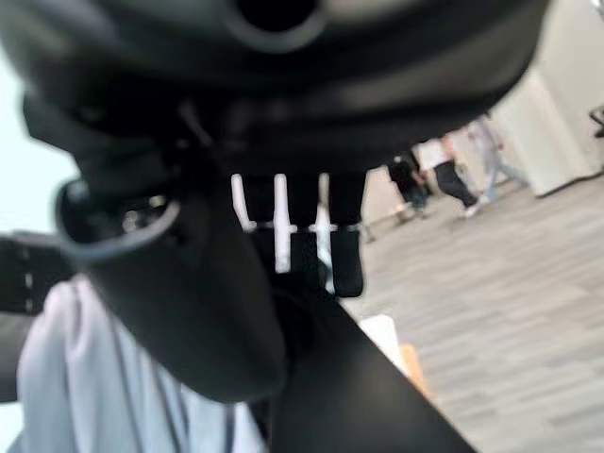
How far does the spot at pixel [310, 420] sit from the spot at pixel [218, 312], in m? Best guess: 0.045m.
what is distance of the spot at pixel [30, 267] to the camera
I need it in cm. 17.2cm from the camera.
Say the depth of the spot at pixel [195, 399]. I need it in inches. Depth: 5.0in.
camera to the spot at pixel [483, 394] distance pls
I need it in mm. 935mm, roughly.
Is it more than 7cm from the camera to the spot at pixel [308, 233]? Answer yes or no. yes
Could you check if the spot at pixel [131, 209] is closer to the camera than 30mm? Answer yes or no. no
